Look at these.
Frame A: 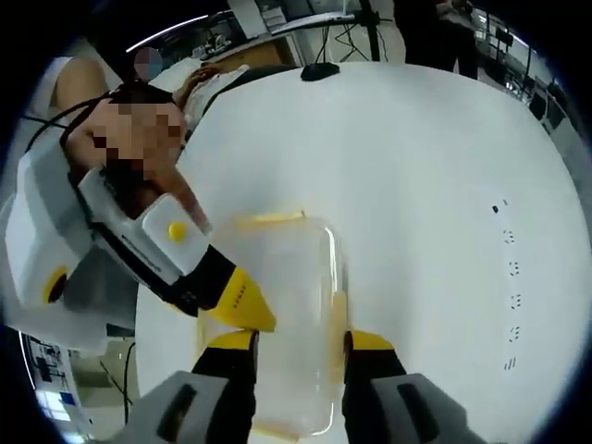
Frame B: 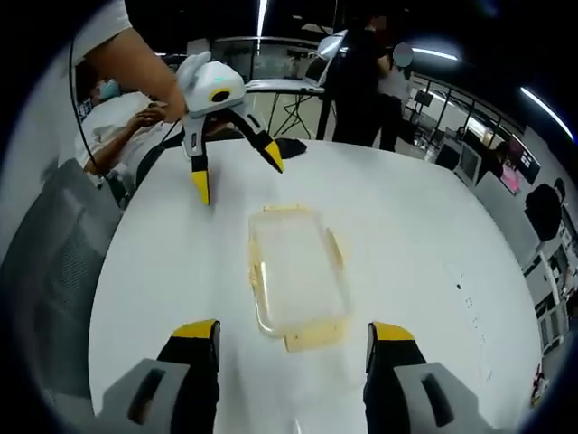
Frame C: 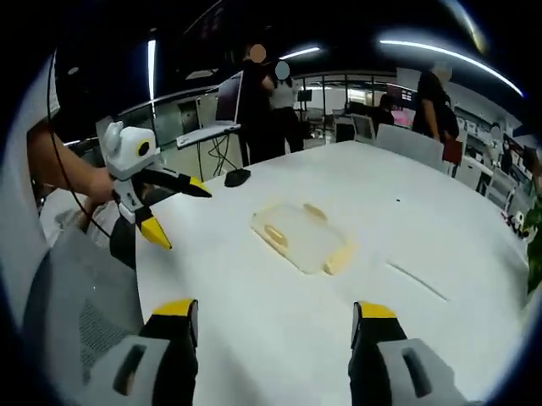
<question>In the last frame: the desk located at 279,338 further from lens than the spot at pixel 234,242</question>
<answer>no</answer>
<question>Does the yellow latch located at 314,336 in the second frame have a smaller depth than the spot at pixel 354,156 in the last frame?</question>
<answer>yes</answer>
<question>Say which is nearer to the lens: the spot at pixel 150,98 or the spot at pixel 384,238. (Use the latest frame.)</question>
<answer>spot at pixel 384,238</answer>
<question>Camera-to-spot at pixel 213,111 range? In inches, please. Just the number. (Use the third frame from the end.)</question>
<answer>17</answer>
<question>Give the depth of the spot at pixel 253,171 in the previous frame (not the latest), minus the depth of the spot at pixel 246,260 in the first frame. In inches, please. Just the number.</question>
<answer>5</answer>
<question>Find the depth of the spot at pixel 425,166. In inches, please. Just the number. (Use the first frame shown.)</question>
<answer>8</answer>
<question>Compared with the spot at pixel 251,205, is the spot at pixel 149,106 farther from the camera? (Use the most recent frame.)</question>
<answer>yes</answer>
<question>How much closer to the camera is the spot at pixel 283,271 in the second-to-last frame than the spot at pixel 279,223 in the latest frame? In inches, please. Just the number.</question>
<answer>5</answer>
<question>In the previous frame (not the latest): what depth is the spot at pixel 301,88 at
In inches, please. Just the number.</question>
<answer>19</answer>
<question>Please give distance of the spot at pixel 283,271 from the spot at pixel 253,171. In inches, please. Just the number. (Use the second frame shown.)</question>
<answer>9</answer>
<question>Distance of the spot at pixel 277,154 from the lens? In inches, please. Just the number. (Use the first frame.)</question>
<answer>11</answer>
